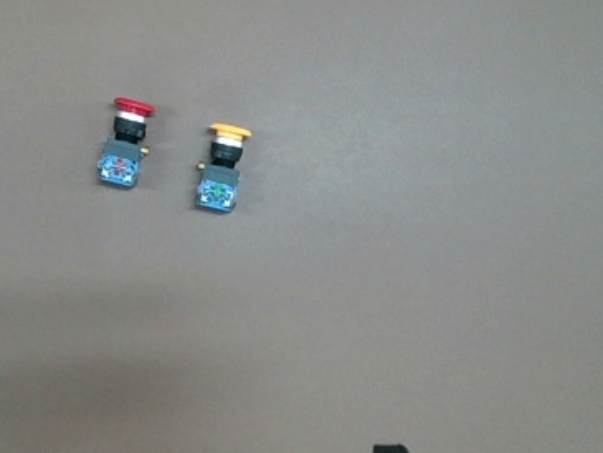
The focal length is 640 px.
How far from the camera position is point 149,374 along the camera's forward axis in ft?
1.950

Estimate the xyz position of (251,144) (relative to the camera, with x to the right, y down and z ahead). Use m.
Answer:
(-0.048, -0.077, 0.600)

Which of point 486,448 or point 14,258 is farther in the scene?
point 486,448

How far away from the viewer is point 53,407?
0.583 metres

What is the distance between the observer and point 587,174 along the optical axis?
25.37 inches

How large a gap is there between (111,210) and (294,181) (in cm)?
17.5

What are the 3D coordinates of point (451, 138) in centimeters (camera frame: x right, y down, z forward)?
(14.0, -8.4, 62.6)

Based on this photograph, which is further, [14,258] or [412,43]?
[412,43]

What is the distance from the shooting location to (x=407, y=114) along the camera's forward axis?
0.619 meters

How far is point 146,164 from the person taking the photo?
587 mm

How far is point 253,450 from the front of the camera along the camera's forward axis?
24.05 inches

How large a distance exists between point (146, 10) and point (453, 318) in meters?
0.411

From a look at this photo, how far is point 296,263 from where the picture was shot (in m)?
0.610

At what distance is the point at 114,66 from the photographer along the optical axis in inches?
22.83

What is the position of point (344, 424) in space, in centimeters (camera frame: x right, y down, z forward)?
(4.0, 19.0, 62.2)

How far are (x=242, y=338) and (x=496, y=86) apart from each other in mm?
339

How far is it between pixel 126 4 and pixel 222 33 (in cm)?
9.3

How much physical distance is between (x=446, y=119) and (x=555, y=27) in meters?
0.136

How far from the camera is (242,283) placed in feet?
1.980

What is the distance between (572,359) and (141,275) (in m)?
0.423

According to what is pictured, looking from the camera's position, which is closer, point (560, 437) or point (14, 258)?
point (14, 258)
